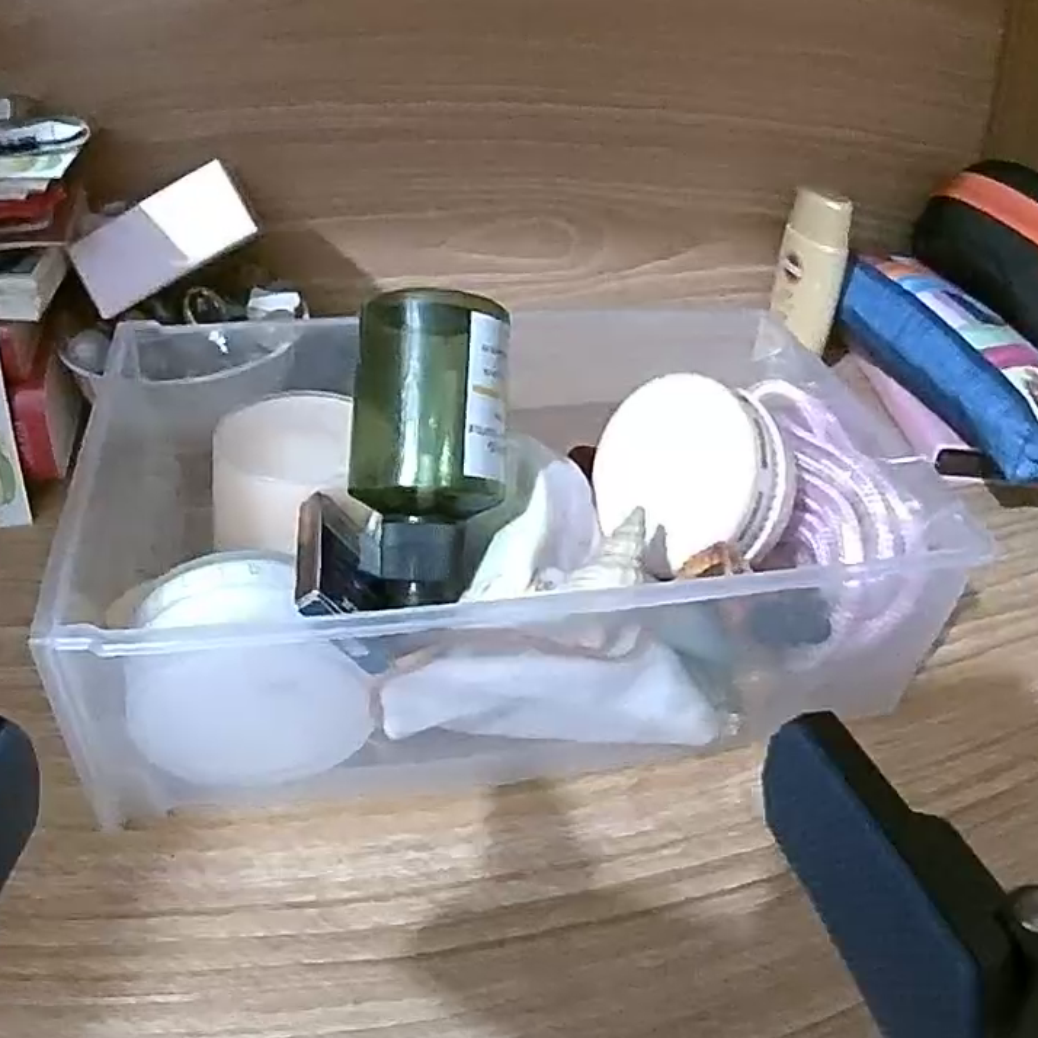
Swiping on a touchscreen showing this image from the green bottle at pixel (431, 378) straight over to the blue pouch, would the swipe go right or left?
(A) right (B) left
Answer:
(A) right
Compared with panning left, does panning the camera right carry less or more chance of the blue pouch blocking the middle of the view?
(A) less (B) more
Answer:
(B) more
